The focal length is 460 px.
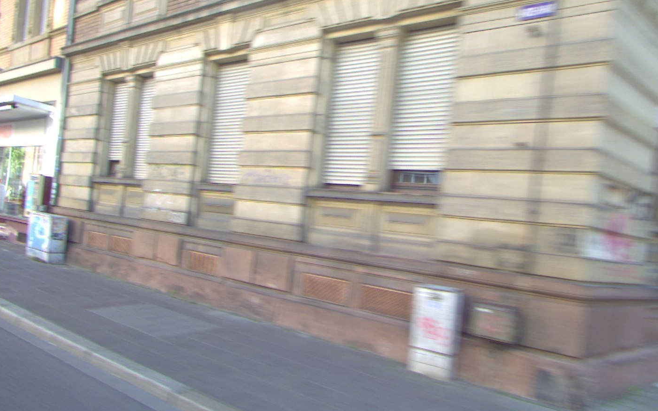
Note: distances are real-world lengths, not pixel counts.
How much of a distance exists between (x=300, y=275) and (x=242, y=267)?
118cm

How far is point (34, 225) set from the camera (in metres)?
11.2

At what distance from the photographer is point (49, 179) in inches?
472

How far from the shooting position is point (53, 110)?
482 inches

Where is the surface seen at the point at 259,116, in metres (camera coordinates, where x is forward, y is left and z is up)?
(7.52, 1.06, 1.32)

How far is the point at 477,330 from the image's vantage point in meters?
4.56

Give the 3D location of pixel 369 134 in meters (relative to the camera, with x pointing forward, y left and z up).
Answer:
(6.23, -0.55, 0.90)

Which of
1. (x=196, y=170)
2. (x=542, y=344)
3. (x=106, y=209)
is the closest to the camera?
(x=542, y=344)

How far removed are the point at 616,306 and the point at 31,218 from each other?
38.9ft

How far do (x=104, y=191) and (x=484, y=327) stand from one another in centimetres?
908

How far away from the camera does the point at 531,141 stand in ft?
15.6

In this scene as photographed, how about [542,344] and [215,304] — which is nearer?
[542,344]

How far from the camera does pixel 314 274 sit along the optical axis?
6.37 meters

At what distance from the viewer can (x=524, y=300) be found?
451 cm

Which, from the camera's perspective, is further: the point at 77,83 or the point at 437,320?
the point at 77,83

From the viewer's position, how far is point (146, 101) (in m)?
10.3

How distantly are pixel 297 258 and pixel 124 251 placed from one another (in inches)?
190

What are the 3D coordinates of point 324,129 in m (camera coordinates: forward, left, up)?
(6.86, 0.05, 1.05)

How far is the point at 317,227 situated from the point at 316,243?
0.24m

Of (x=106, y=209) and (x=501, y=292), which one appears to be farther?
(x=106, y=209)

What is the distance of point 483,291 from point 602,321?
1.21m

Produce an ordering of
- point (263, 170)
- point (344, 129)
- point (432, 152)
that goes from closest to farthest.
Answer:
1. point (432, 152)
2. point (344, 129)
3. point (263, 170)

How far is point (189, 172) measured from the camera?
8596mm
